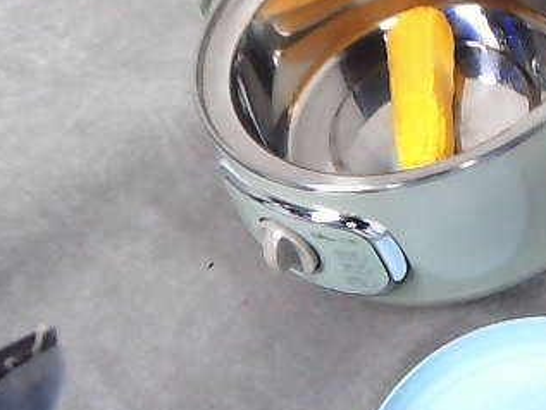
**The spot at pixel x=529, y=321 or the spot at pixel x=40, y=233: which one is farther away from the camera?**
the spot at pixel x=40, y=233

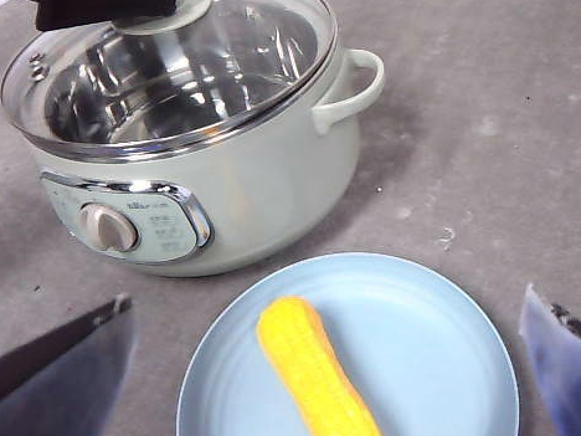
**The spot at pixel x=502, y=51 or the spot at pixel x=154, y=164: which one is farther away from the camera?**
the spot at pixel x=502, y=51

